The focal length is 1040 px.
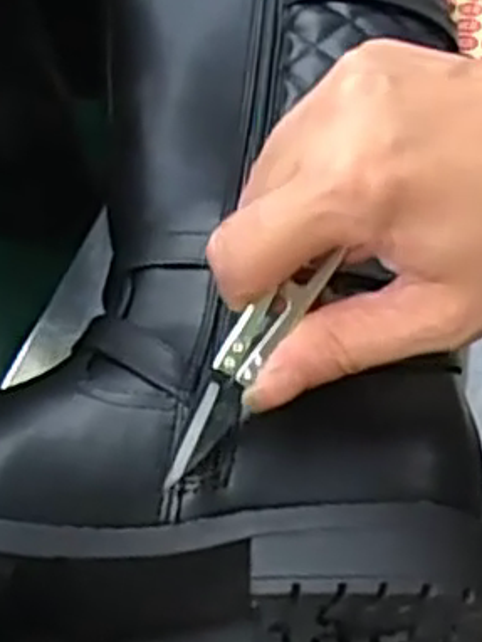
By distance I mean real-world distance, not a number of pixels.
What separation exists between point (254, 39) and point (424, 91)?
17.7cm

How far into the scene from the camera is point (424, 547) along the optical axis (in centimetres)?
29.2

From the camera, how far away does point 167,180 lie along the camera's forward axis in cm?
37.6

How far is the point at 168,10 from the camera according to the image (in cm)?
44.6

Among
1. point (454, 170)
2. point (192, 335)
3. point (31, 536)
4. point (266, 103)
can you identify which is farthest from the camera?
point (266, 103)

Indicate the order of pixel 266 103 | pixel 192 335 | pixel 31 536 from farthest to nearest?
pixel 266 103 > pixel 192 335 > pixel 31 536

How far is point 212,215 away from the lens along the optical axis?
0.37 m

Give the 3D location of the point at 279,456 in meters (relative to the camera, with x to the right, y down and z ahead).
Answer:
(0.011, 0.040, 0.309)

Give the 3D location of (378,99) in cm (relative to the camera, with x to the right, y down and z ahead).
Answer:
(3.5, -5.6, 26.1)

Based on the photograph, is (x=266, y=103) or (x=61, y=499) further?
(x=266, y=103)

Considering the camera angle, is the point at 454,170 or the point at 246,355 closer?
the point at 454,170

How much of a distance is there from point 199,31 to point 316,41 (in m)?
0.05

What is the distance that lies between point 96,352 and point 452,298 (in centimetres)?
11.8

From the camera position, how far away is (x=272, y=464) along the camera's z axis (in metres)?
0.31

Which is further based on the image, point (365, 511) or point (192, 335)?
point (192, 335)

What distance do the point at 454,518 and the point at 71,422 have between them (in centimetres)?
11.4

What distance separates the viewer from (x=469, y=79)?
0.903ft

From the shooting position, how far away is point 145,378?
0.32 m

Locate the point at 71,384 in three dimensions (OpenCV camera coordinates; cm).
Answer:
(-5.2, 1.9, 31.6)

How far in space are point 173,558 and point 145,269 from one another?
10.6 cm

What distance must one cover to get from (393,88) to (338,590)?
0.14m

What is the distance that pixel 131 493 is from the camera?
0.976 ft

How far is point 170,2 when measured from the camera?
44.9 centimetres
